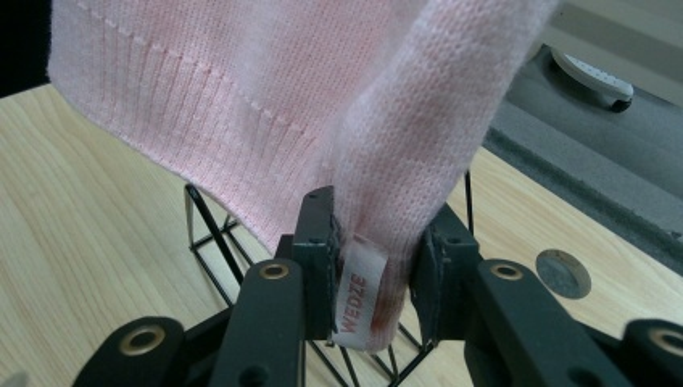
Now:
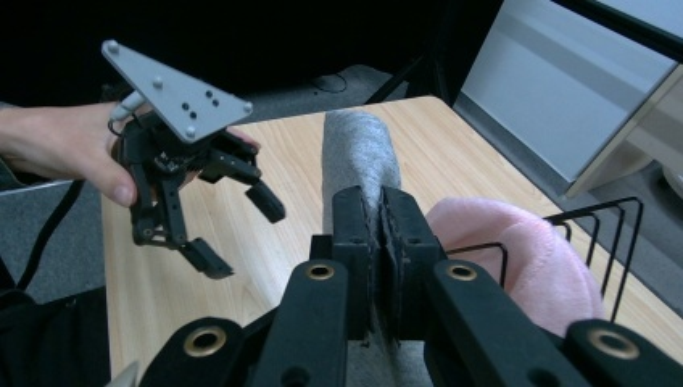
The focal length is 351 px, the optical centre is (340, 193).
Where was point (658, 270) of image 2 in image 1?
[560, 149]
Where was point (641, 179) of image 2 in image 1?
[535, 67]
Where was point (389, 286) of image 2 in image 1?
on the gripper
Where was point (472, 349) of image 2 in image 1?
on the gripper
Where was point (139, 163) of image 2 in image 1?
out of view
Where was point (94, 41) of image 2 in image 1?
out of view
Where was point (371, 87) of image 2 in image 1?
hidden
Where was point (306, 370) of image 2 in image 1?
on the gripper
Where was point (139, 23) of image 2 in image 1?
out of view
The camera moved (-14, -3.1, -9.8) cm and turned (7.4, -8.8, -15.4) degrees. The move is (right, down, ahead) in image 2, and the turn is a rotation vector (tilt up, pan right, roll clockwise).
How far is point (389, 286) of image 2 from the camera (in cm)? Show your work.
Match in image 1: it moves with the camera, so can't triangulate
Depth by eye ~ 8.3 cm
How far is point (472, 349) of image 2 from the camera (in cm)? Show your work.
Match in image 1: it moves with the camera, so can't triangulate
Depth by eye ~ 5.3 cm
